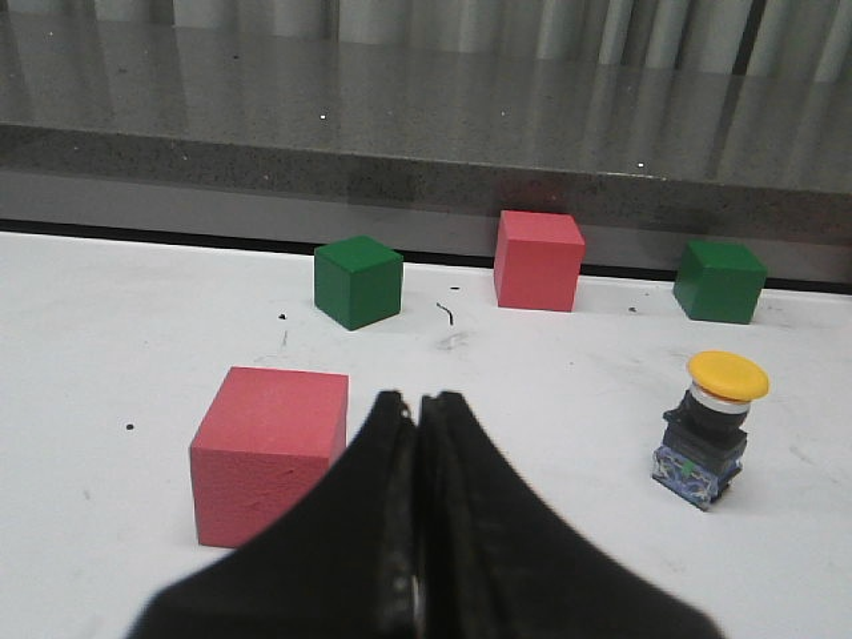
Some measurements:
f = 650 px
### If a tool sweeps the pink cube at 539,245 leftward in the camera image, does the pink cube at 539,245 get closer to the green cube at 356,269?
yes

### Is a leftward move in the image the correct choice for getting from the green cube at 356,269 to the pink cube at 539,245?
no

